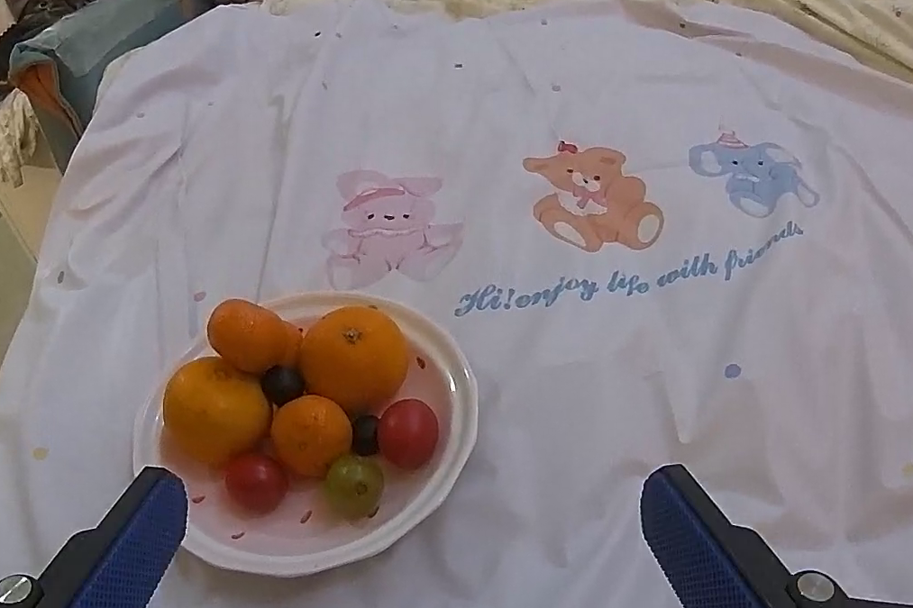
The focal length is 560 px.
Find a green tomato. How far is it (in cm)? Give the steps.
Location: (352, 485)
Edge pixels: (324, 480), (381, 494)
Apparent size = sqrt((381 - 324)**2 + (494 - 480)**2) = 59 px
Physical size ~ 2.9 cm
Distance = focal length * physical size / apparent size = 560 * 2.9 / 59 = 27.5 cm
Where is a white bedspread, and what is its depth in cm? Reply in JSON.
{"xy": [858, 326], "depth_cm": 27.7}
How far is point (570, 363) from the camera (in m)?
0.31
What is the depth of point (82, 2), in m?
0.70
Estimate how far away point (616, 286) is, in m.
0.35
